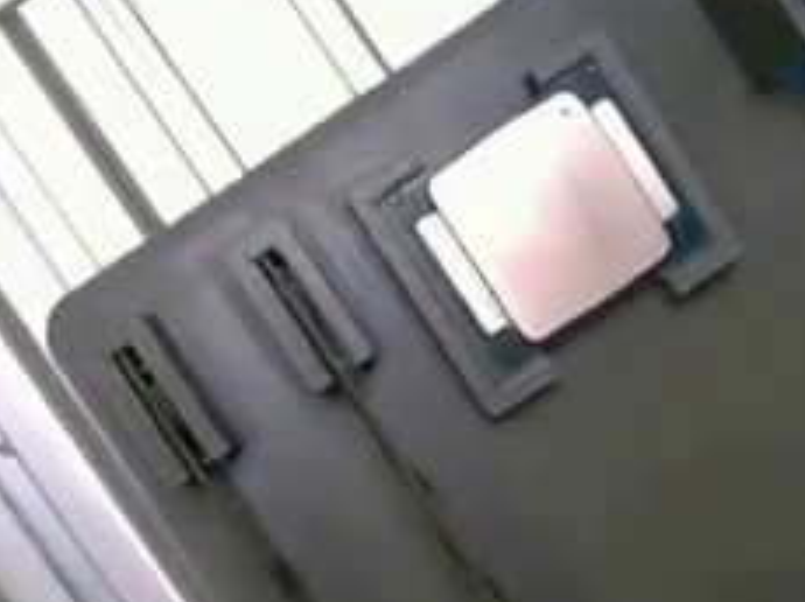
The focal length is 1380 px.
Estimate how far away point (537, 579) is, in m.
0.31
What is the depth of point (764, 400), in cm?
30.5
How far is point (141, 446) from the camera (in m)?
0.31
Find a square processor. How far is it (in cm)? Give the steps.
Location: (554, 215)
Endpoints: (456, 279), (642, 155)
Span in the image = √((642 - 456)² + (279 - 155)²) = 224 px
Physical span ≈ 4.7 cm
Depth = focal length × physical span / span in the image = 1380 × 4.7 / 224 = 29.0 cm
